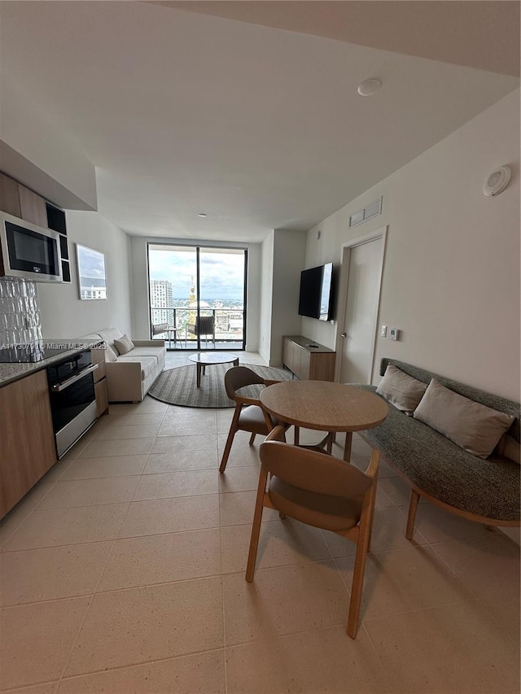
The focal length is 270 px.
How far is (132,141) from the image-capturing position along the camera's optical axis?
229cm

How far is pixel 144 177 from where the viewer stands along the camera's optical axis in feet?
9.86

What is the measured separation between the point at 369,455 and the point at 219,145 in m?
3.06

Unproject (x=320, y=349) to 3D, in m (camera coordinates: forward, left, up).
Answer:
(4.25, -0.93, -0.04)

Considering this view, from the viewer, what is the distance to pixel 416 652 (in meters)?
1.13

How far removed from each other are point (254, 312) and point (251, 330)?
477 millimetres

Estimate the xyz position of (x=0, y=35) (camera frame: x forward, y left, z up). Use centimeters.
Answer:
(136, 130, 155)

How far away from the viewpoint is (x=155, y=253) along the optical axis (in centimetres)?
635

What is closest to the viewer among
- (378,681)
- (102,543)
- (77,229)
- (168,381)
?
(378,681)

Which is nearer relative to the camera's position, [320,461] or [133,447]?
[320,461]

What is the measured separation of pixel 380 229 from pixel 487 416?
2.13 metres

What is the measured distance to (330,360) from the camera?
4043 millimetres

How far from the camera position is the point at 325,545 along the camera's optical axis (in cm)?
161

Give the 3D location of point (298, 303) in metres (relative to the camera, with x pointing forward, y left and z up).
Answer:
(5.48, -0.76, 0.87)

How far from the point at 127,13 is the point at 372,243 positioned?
279cm

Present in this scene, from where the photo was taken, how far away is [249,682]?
1027mm

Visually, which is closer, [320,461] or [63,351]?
[320,461]

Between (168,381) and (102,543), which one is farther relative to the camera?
(168,381)

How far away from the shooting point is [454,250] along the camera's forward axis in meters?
2.05

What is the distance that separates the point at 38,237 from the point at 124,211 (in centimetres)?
240

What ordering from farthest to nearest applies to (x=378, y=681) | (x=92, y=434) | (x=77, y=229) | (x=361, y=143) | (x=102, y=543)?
(x=77, y=229) > (x=92, y=434) > (x=361, y=143) > (x=102, y=543) > (x=378, y=681)

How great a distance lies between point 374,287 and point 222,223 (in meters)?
2.95

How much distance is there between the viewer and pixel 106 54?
146 centimetres
